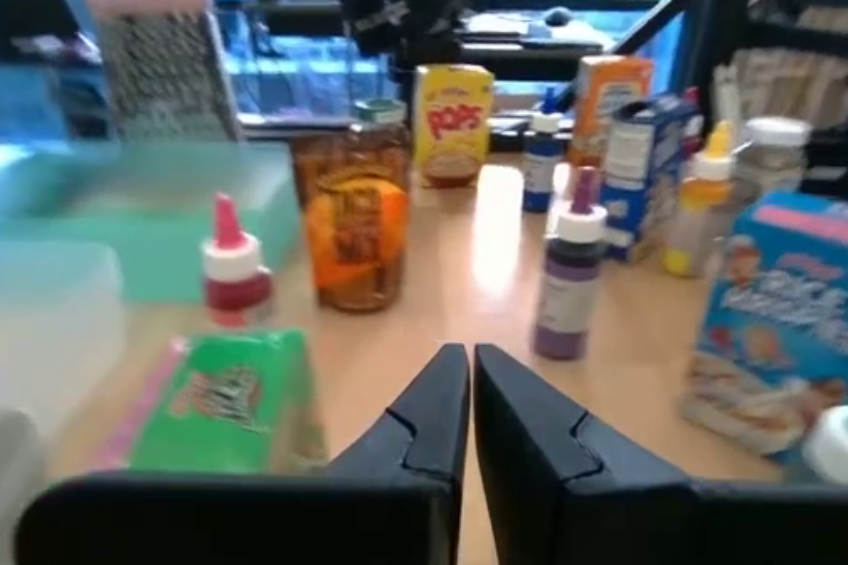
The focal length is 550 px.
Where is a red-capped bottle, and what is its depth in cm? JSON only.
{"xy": [236, 274], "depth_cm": 26.6}
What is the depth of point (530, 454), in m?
0.07
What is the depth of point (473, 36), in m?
1.18
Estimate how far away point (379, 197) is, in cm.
35.1
